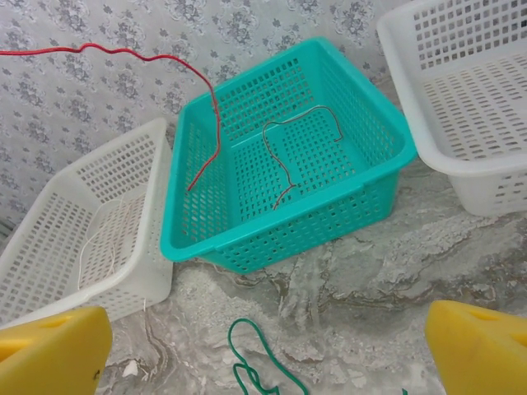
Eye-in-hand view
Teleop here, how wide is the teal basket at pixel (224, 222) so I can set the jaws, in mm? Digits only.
261
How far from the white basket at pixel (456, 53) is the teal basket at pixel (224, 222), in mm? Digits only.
409
